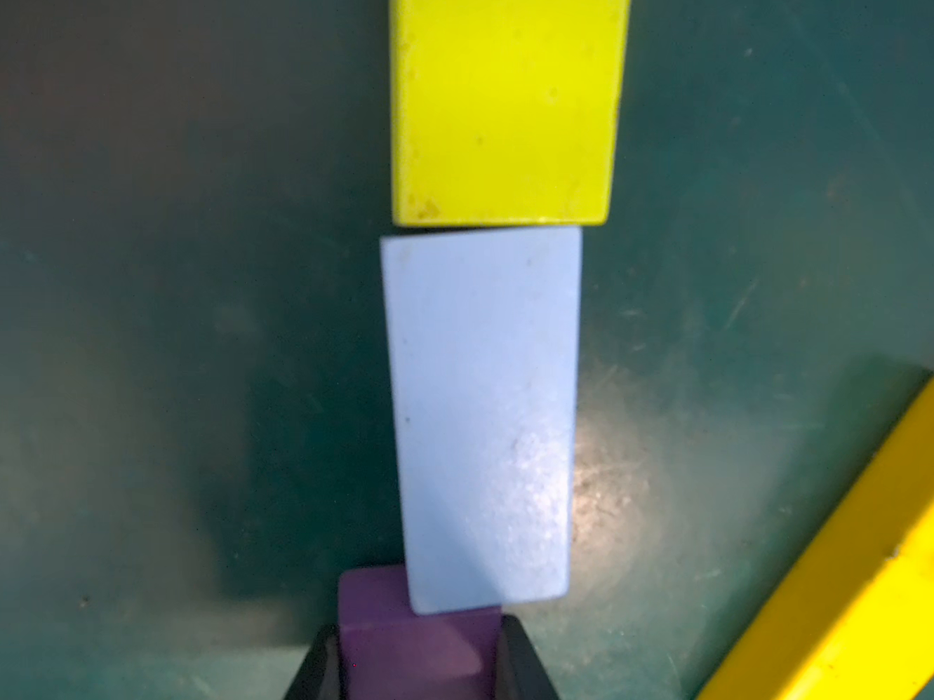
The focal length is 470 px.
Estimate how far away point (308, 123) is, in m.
0.07
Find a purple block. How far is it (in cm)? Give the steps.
Pixel: (417, 663)
Edge pixels: (342, 656), (495, 656)
Size in the image = 495 - 342 = 153 px
Real size ≈ 2.8 cm
Depth = focal length × real size / size in the image = 470 × 2.8 / 153 = 8.6 cm
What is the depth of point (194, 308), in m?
0.08
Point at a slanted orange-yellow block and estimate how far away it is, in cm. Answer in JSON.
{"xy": [917, 531], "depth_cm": 9.0}
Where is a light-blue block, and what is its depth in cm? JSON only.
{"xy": [482, 292], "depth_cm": 6.8}
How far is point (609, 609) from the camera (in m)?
0.10
